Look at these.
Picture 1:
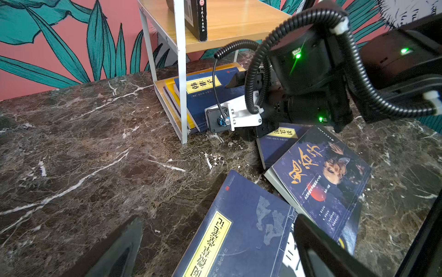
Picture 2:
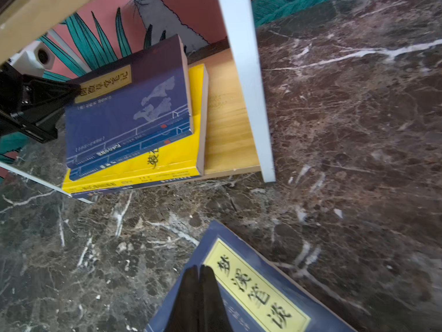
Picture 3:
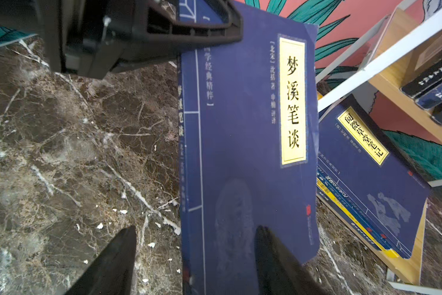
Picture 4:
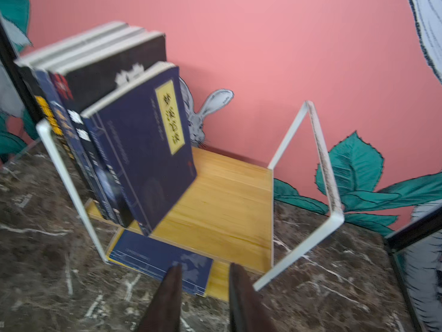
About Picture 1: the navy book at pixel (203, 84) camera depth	37cm
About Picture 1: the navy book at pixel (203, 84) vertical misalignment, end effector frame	up: 2cm
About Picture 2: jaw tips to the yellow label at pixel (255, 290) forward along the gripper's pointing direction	4cm
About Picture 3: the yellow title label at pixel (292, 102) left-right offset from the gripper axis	right: 8cm
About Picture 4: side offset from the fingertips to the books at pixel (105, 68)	left: 9cm
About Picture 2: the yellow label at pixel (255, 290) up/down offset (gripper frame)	down: 8cm
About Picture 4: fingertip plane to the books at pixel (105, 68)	14cm
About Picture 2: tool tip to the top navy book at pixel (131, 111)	20cm
